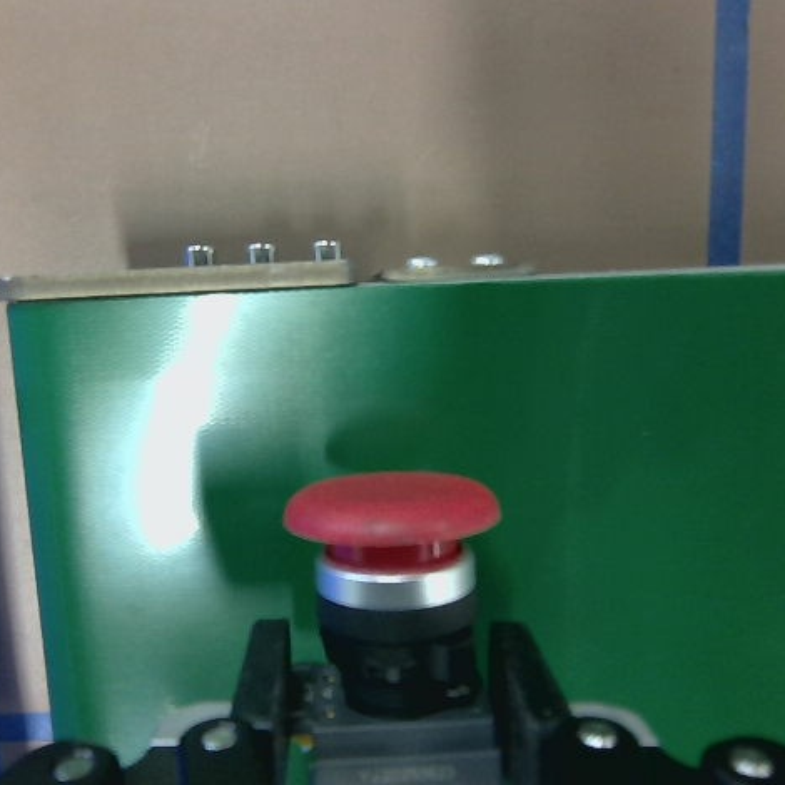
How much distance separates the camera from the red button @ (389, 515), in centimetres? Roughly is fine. 14
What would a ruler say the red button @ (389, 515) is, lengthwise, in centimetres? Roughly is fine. 4
